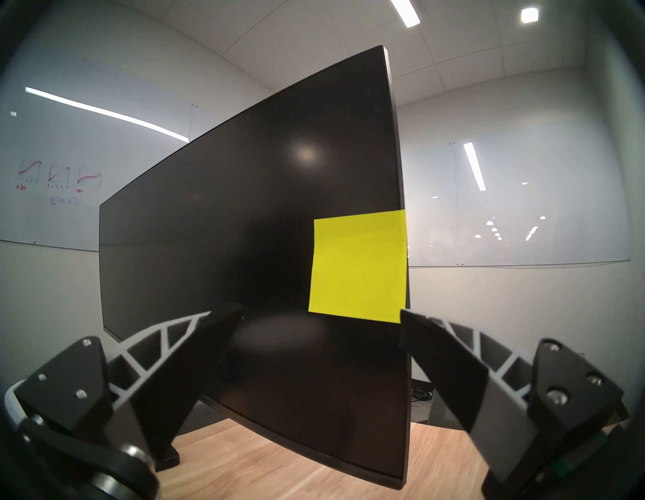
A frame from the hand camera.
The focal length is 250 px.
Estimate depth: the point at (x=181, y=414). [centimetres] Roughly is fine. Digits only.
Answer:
7
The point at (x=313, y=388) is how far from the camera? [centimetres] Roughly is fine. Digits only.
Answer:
20
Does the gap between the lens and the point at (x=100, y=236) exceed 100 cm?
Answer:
No.
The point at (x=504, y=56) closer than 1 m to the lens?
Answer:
No.
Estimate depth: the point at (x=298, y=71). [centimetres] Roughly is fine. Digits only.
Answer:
225
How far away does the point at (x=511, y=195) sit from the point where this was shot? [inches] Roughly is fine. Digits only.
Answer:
77
